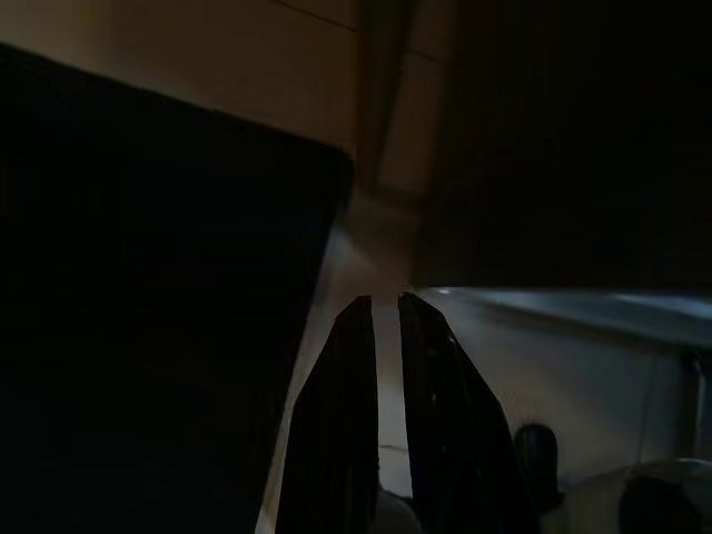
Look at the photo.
[request] Give the depth of the spot at pixel <223, 465> relative to the camera. Answer in centimeters. No need to be exact. Just the number.
[reply] 60
[request] For this image, determine the depth of the spot at pixel <641, 417>. Answer in centimeters. No need to be exact. Just the number.
[reply] 72
[request] Determine the distance from the spot at pixel <332, 282> to the spot at pixel <266, 382>. Answer in centimeters. No need to be exact. Just the number.
[reply] 16
[request] Estimate how far from the lens the spot at pixel <332, 282> is. Answer in centimeters. No need to be exact. Just the number.
[reply] 64
[request] What's the distance from my viewpoint to the spot at pixel <266, 382>? Answer in centimeters. No need to be exact. Just the number.
[reply] 62
